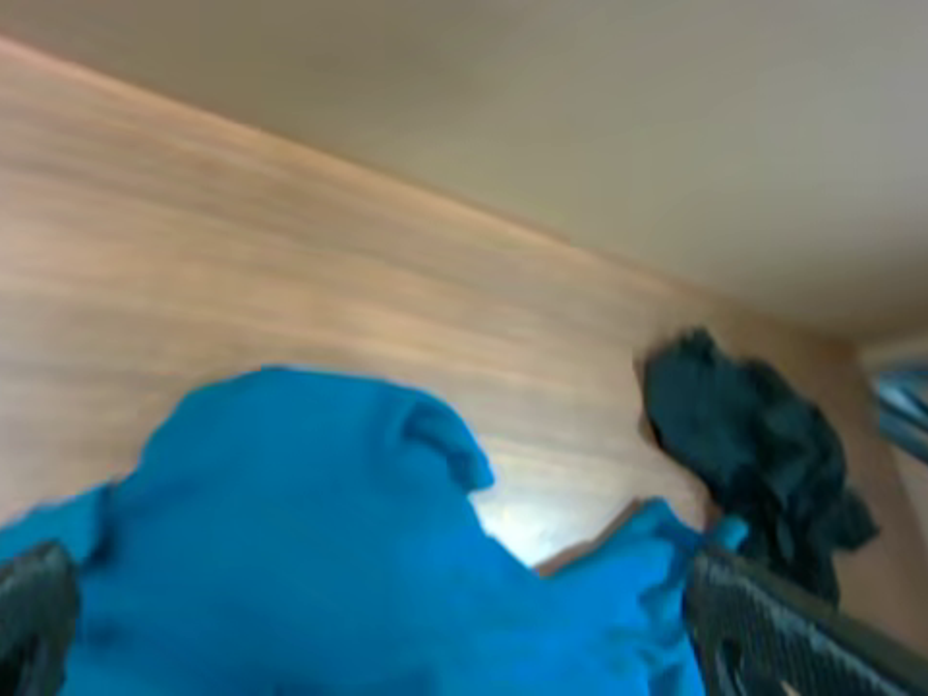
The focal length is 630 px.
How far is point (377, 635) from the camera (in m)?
0.377
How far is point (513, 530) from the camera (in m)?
0.482
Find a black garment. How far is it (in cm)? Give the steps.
Position in the image: (743, 432)
Opposite edges: (676, 342), (831, 549)
Size in the image = √((831 − 676)² + (549 − 342)²) = 259 px
Actual size ≈ 24.4 cm
Distance from the camera = focal length × actual size ÷ size in the image = 630 × 24.4 ÷ 259 = 59.4 cm
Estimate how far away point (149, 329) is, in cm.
39.8
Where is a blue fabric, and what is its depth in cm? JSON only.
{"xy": [296, 571], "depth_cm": 36.6}
